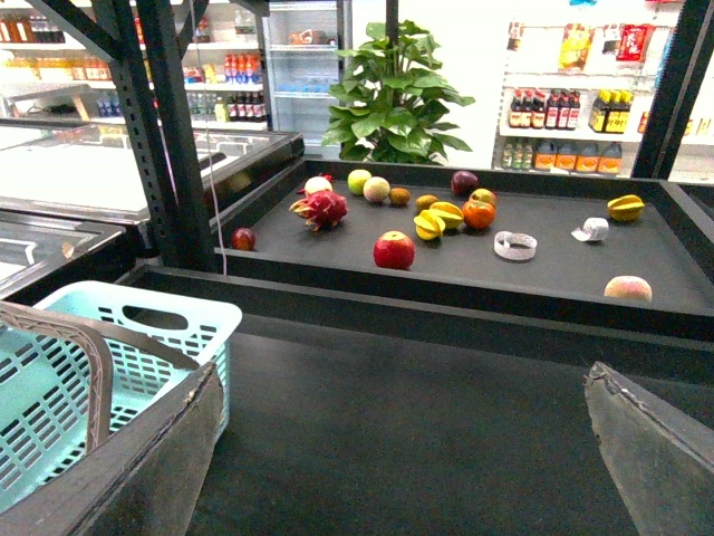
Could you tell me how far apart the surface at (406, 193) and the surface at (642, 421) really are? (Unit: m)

Approx. 1.272 meters

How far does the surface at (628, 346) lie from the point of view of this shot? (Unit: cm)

Approx. 70.4 centimeters

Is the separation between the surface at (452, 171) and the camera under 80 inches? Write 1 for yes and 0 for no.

1

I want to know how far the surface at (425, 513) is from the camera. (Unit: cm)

Approx. 52.9 centimeters

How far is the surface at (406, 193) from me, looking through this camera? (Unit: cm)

Approx. 132.4 centimeters

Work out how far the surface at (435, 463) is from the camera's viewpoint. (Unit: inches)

Approx. 23.0 inches

